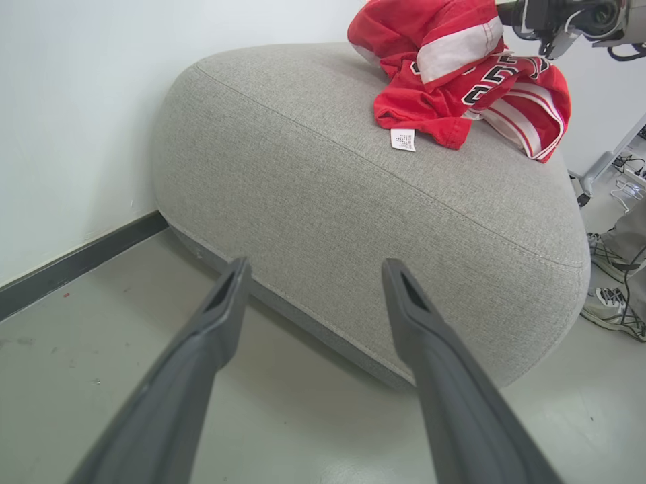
Prompt: ok so the seat seen at x=321, y=188 and pixel x=162, y=296, which one is further away from the camera in this shot
Response: pixel x=162, y=296

Prompt: the depth at pixel x=462, y=262? Give it in centimetres. Digits only.
Response: 31.5

Prompt: between pixel x=188, y=216 and pixel x=644, y=227 which is further from camera
Response: pixel x=644, y=227

